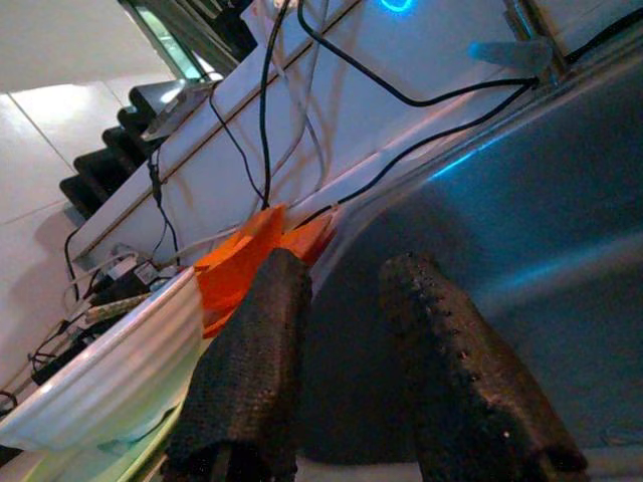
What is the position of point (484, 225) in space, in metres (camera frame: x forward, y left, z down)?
(0.425, -0.173, -0.009)

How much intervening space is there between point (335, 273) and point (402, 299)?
0.950 feet

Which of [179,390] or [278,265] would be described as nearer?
[278,265]

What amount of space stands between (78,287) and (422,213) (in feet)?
2.566

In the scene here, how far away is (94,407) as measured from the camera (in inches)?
9.30

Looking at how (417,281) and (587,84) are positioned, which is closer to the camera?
(417,281)

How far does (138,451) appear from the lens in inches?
9.87

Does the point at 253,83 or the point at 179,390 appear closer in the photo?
the point at 179,390

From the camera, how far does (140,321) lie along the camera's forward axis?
243 mm

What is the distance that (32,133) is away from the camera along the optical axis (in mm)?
943

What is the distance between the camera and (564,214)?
1.283 ft

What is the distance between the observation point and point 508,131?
38.9 centimetres

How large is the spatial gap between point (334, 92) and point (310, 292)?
1.549ft

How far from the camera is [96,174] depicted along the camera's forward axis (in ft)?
2.742

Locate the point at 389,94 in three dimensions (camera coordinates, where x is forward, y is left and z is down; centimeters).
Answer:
(50.2, -8.4, -17.6)

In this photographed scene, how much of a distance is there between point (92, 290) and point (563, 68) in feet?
2.726

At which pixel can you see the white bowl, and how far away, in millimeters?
(112, 377), 237 millimeters

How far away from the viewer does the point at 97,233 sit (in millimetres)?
828
